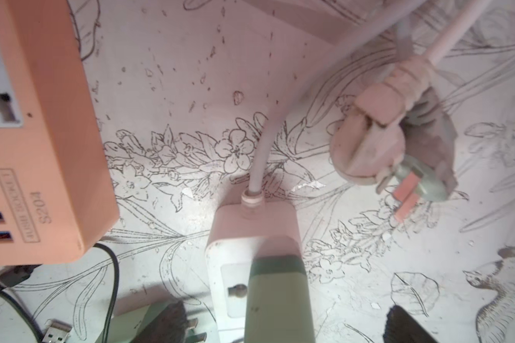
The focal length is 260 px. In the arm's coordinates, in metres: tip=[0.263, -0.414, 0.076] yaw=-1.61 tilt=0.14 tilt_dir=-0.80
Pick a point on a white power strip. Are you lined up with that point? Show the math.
White power strip: at (217, 253)
Going straight down, the gripper lands at: (286, 319)
Gap right in the image ≈ -0.030 m
Gap up in the image ≈ 0.003 m
Image right, in the arm's axes = (cos(yaw), sin(yaw)) = (cos(-1.61), sin(-1.61)) = (-0.039, -0.999)
Image up, in the arm's axes = (-sin(yaw), cos(yaw)) = (0.999, -0.039)
Move = gap right · image right + gap up · image up = -0.030 · (-0.039, -0.999) + 0.003 · (0.999, -0.039) = (0.004, 0.030) m
Target = tip + move = (0.263, -0.414) + (0.004, 0.030) = (0.267, -0.384) m
Distance to move = √(0.004² + 0.030²) = 0.030 m
Lined up (within 0.02 m)? 0.030 ≥ 0.02, so no
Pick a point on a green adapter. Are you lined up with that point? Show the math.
Green adapter: at (281, 331)
Going straight down, the gripper lands at: (286, 319)
Gap right in the image ≈ -0.002 m
Gap up in the image ≈ -0.002 m
Image right, in the arm's axes = (cos(yaw), sin(yaw)) = (cos(-1.61), sin(-1.61)) = (-0.039, -0.999)
Image up, in the arm's axes = (-sin(yaw), cos(yaw)) = (0.999, -0.039)
Move = gap right · image right + gap up · image up = -0.002 · (-0.039, -0.999) + (-0.002) · (0.999, -0.039) = (-0.002, 0.002) m
Target = tip + move = (0.263, -0.414) + (-0.002, 0.002) = (0.261, -0.412) m
Distance to move = √((-0.002)² + 0.002²) = 0.003 m
Lined up (within 0.02 m)? 0.003 < 0.02, so yes
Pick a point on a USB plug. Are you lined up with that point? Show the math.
USB plug: at (52, 340)
Going straight down, the gripper lands at: (286, 319)
Gap right in the image ≈ -0.151 m
Gap up in the image ≈ -0.079 m
Image right, in the arm's axes = (cos(yaw), sin(yaw)) = (cos(-1.61), sin(-1.61)) = (-0.039, -0.999)
Image up, in the arm's axes = (-sin(yaw), cos(yaw)) = (0.999, -0.039)
Move = gap right · image right + gap up · image up = -0.151 · (-0.039, -0.999) + (-0.079) · (0.999, -0.039) = (-0.073, 0.154) m
Target = tip + move = (0.263, -0.414) + (-0.073, 0.154) = (0.190, -0.260) m
Distance to move = √((-0.073)² + 0.154²) = 0.170 m
Lined up (within 0.02 m)? 0.170 ≥ 0.02, so no
